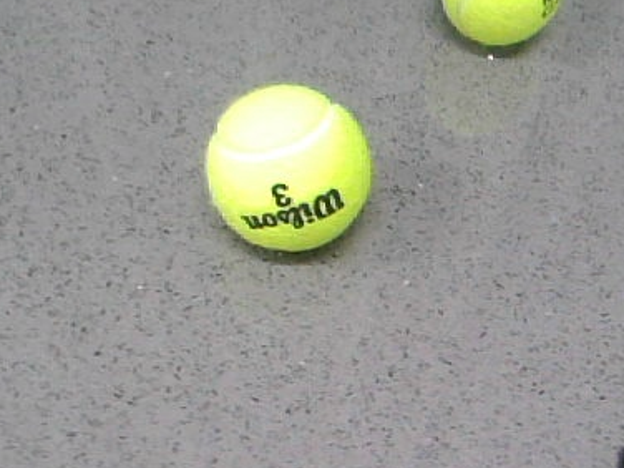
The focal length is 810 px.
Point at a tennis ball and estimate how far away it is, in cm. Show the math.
Location: (289, 163)
Endpoints: (288, 85), (288, 251)
Apparent size = 251 - 85 = 166 px
Actual size ≈ 6.5 cm
Depth = focal length · actual size / apparent size = 810 · 6.5 / 166 = 31.7 cm
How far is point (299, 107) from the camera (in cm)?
31.8
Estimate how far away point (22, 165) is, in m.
0.370
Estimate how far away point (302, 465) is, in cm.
30.6
